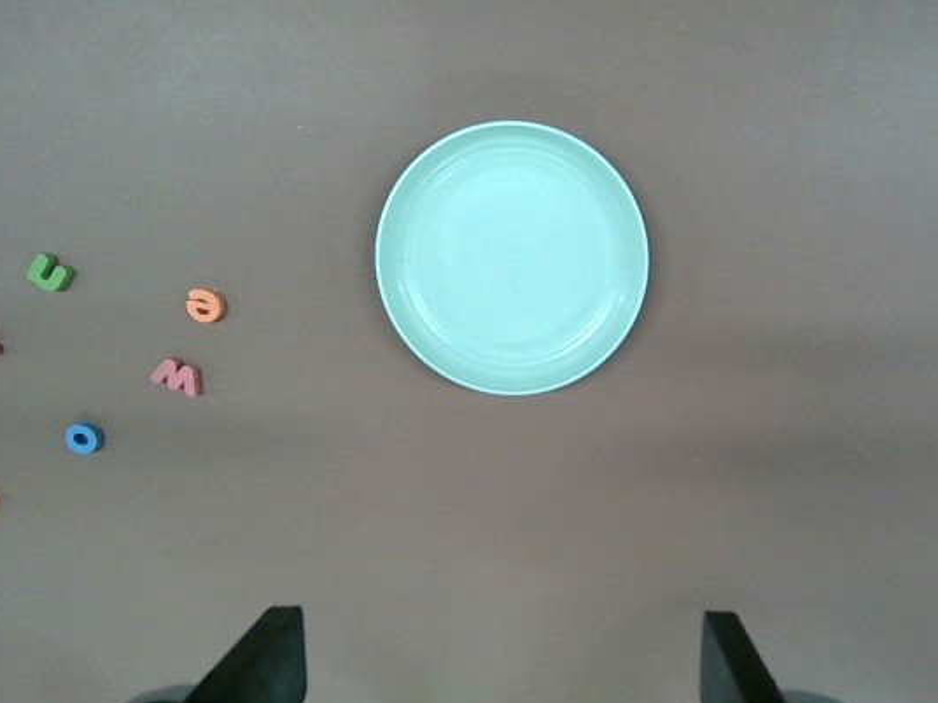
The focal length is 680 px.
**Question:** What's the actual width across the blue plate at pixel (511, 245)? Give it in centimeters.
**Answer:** Approximately 19.7 cm.

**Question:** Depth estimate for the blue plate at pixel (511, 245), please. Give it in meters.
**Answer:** Approximately 0.509 m.

